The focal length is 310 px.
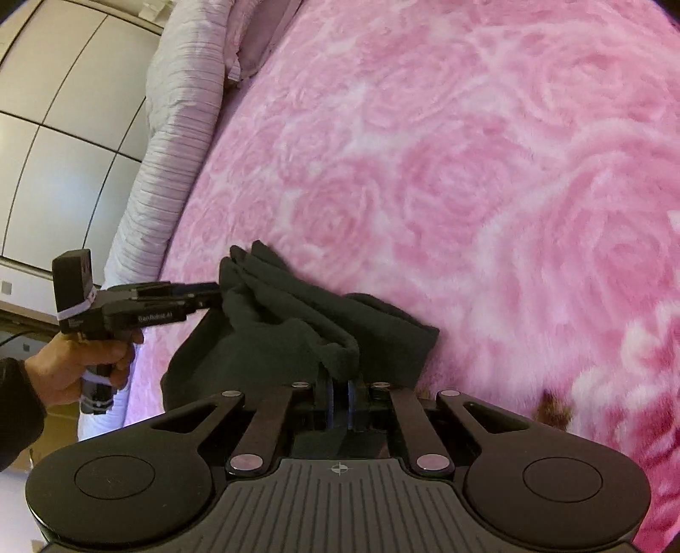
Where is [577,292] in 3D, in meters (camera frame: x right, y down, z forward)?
(0.115, 0.000, 0.116)

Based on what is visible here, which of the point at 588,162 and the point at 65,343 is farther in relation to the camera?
the point at 65,343

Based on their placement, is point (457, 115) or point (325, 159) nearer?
point (457, 115)

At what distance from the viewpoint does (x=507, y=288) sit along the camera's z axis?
5.69 inches

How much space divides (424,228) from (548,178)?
0.276ft

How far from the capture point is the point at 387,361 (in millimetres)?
150

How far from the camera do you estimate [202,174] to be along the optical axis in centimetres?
55.5

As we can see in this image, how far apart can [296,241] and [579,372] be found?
245 millimetres

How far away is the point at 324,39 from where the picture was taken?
36.8 centimetres

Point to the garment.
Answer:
(297, 327)

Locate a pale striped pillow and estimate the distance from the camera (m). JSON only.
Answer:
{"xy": [169, 136], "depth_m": 0.505}

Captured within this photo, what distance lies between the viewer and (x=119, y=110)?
4.150 feet

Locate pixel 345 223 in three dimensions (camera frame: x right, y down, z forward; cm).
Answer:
(1.0, -5.4, 24.4)

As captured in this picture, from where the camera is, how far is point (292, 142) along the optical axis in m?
0.343

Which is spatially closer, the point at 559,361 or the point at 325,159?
the point at 559,361

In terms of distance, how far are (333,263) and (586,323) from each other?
7.04 inches

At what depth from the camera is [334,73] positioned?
12.63 inches

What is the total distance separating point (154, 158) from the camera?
0.515m

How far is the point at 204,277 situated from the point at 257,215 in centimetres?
13.8
